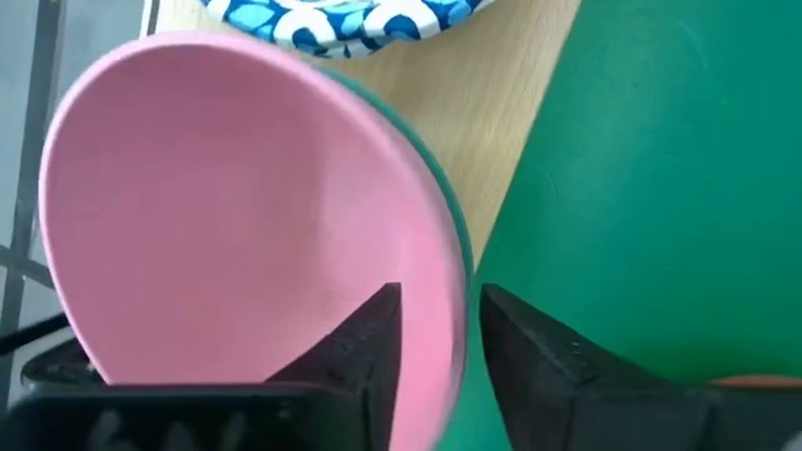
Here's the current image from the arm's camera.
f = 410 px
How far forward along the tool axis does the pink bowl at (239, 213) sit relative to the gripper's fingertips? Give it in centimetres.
About 8.6 cm.
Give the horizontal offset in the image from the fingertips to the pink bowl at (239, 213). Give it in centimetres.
Roughly 8.8 cm to the left.
